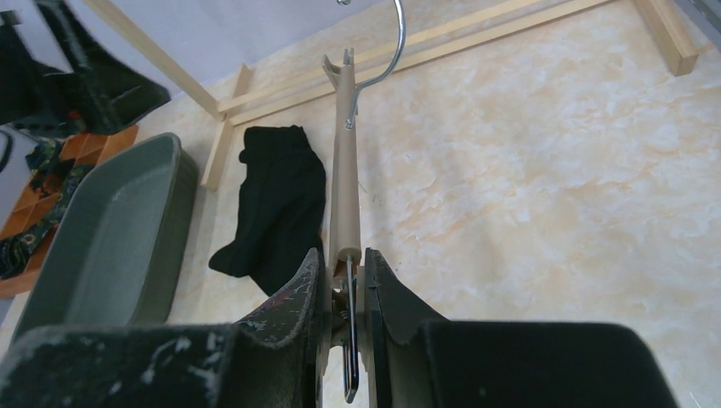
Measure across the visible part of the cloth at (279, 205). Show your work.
Real size: about 22.0 cm
Edge pixels: (258, 284), (301, 127)
Size in the image = sqrt((301 - 258)^2 + (284 - 127)^2) = 163 px
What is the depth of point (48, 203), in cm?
71.7
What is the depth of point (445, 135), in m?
0.432
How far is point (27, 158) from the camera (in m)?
0.819
